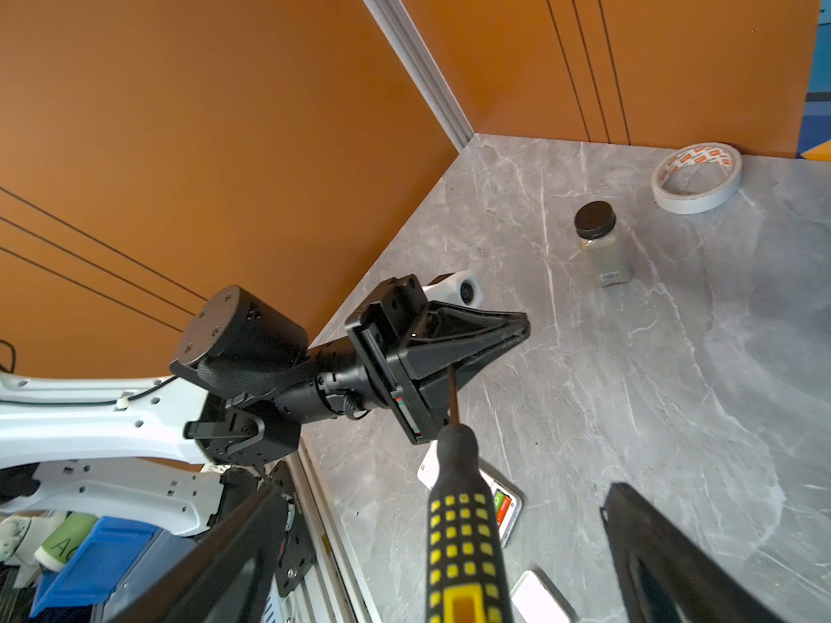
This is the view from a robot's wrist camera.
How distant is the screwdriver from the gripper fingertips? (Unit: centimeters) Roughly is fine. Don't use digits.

Two centimetres

